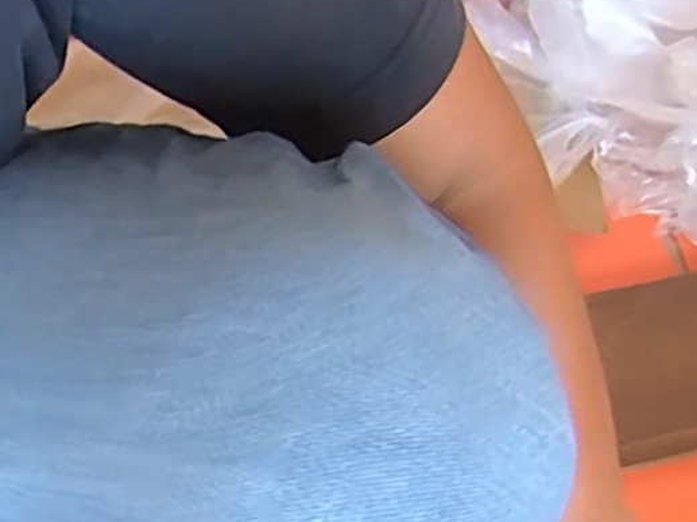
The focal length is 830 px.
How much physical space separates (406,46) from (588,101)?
45.7 centimetres

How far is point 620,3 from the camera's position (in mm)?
713

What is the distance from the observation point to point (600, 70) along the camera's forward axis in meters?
0.714

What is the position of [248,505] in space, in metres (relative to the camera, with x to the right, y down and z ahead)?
(-0.019, 0.047, 0.154)

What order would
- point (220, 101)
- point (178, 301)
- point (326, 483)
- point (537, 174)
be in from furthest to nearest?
1. point (537, 174)
2. point (220, 101)
3. point (178, 301)
4. point (326, 483)

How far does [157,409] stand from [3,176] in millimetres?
123

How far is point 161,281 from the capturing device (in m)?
0.180

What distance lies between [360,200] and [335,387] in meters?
0.063

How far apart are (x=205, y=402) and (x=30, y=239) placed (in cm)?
8.7

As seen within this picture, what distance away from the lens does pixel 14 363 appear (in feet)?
0.643

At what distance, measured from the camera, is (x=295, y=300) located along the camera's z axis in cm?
17.0

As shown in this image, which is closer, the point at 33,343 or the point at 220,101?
the point at 33,343

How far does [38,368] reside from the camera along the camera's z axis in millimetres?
190

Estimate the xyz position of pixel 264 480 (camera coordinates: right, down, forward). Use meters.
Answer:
(-0.016, 0.042, 0.154)

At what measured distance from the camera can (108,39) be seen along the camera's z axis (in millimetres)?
288

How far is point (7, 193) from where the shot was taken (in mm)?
242

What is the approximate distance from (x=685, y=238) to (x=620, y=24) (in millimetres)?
190

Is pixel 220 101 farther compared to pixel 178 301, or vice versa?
pixel 220 101

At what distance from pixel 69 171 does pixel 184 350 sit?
0.311 feet

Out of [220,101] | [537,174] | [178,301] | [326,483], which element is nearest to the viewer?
[326,483]

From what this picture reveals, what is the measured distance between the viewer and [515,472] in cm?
18.2

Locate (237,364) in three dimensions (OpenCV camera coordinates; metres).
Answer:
(-0.022, 0.021, 0.163)
